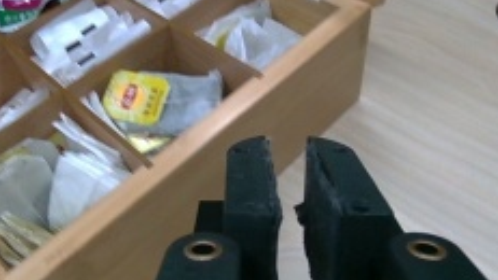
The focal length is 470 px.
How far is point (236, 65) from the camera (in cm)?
23.8
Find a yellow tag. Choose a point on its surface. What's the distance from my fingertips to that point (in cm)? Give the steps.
Where the fingertips would meet: pixel (281, 179), depth ≈ 11.2 cm
Yellow tag: pixel (139, 89), depth ≈ 24.6 cm
Forward = object depth − fingertip depth = 24.6 − 11.2 = 13.4 cm
Right of the fingertips ≈ -6.4 cm
Down from the fingertips ≈ -3.8 cm
Distance = √(forward² + right² + down²) = √(13.4² + (-6.4)² + (-3.8)²) = 15.3 cm
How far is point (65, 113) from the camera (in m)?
0.237
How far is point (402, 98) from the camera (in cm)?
31.1
